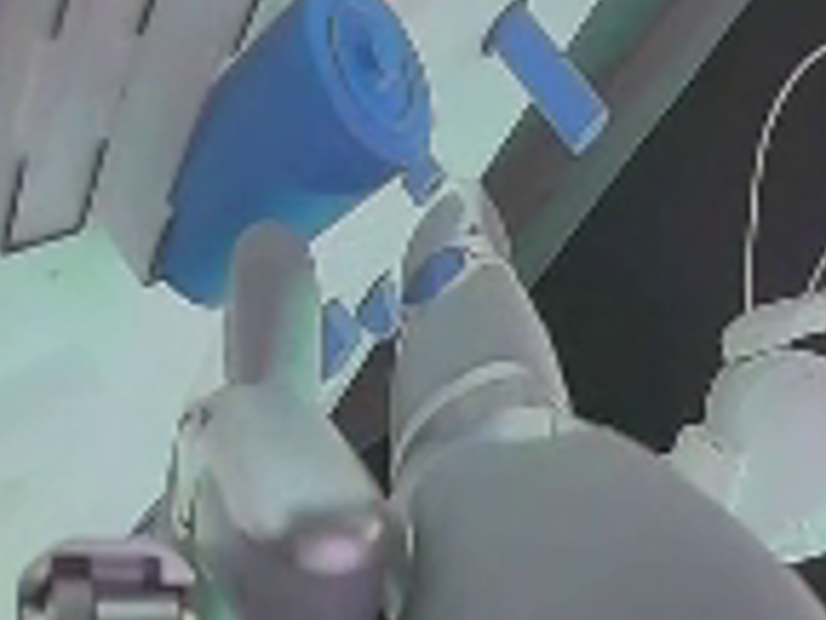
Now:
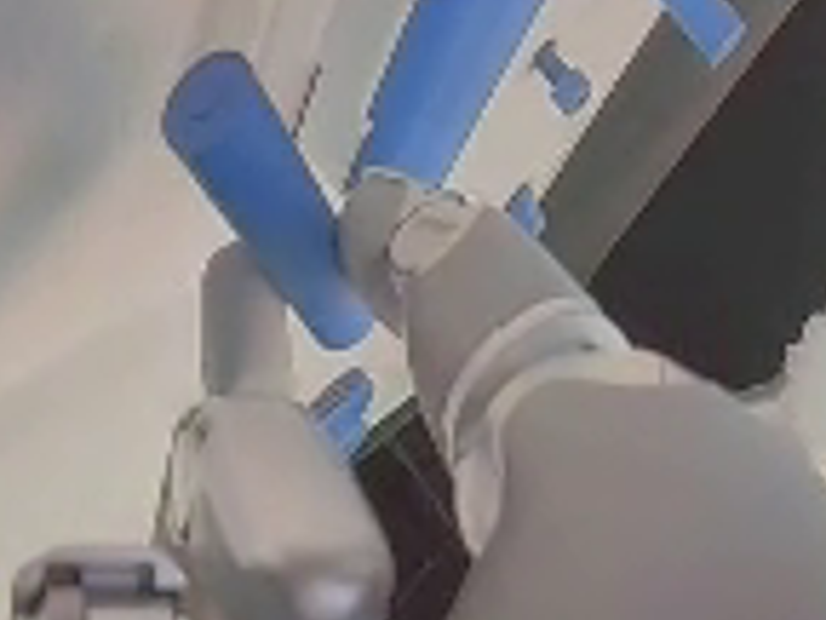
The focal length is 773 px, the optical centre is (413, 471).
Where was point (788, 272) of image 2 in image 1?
[658, 383]
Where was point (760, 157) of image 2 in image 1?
[635, 257]
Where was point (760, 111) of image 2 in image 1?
[635, 212]
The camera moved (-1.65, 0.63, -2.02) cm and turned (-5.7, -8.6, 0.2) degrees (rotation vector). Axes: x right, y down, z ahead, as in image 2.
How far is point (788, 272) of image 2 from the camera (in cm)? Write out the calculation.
Same point in image 1: (658, 383)
Lens distortion: too large to triangulate
Estimated depth ≈ 75.3 cm
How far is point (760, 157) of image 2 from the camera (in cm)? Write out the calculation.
Same point in image 1: (635, 257)
Lens distortion: too large to triangulate
Estimated depth ≈ 72.3 cm
